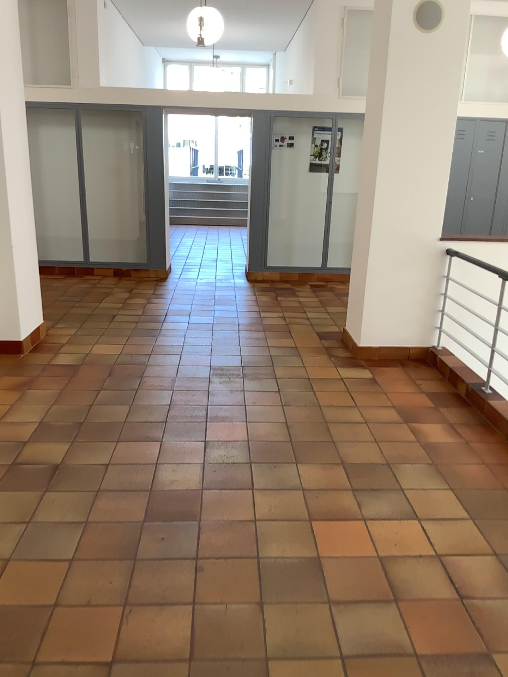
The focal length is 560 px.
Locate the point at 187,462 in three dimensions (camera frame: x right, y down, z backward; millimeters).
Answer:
(-354, 716, -3057)

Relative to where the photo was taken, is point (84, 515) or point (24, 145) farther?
point (24, 145)

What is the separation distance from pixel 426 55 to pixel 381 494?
3.15m

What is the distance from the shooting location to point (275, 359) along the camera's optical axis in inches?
183

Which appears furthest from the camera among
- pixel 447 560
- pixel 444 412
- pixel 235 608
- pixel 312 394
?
pixel 312 394

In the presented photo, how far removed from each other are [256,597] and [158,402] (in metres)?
1.86

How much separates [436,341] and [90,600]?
11.6 ft

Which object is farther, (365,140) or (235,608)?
(365,140)

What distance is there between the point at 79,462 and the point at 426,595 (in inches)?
71.9

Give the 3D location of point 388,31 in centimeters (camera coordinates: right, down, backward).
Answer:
(97, -214, -402)

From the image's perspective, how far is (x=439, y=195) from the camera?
4.38 meters

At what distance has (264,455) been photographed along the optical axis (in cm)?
317

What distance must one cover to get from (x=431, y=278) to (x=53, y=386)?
3.05 m

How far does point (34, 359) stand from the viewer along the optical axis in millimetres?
4406

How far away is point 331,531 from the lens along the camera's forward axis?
2.52 metres

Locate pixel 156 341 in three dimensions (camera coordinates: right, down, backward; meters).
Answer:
(-0.85, 0.09, -4.95)

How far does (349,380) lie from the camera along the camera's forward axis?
14.0 ft

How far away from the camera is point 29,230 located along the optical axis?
4.48 m

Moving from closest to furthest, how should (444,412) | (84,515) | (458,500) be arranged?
(84,515), (458,500), (444,412)

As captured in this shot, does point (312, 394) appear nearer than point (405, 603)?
No

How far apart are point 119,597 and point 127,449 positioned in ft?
3.69

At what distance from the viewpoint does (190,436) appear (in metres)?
3.35

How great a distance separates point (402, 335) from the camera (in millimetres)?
4727
